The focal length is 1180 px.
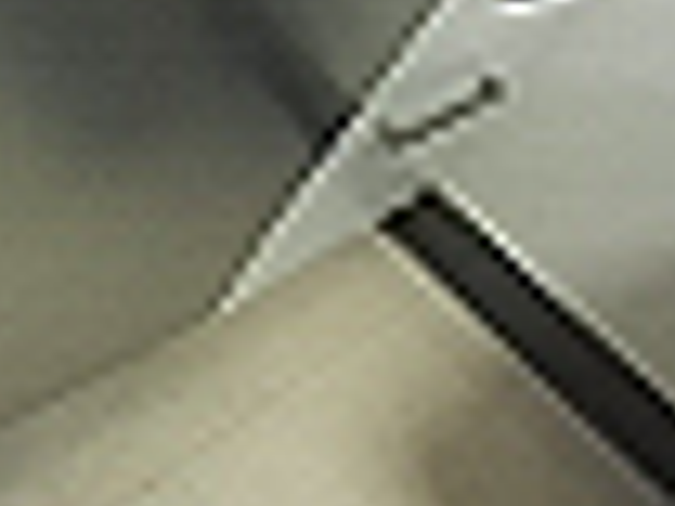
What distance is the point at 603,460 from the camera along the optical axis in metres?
1.668

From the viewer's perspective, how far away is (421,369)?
5.325ft

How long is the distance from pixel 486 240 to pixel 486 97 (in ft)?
1.020

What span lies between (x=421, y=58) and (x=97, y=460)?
0.545 metres

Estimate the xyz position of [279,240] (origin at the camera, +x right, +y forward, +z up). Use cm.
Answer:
(-6.8, 134.1, 1.5)

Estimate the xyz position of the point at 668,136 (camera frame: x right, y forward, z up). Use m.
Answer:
(0.400, 1.510, 0.147)

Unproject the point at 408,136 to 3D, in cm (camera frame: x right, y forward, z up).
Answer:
(7.7, 132.9, 13.1)

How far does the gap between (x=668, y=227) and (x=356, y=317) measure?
0.411 metres

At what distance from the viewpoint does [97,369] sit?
119.2cm

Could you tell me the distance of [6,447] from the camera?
1223 mm

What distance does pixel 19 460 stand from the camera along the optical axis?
1219 millimetres

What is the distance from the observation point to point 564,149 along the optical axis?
158.5cm

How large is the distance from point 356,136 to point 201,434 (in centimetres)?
39.5

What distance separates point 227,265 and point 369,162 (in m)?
0.225

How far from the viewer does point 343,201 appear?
1.432 m

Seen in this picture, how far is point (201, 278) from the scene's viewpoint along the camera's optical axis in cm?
121.9

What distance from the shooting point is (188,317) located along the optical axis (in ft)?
4.308

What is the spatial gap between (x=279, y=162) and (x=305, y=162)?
0.072m
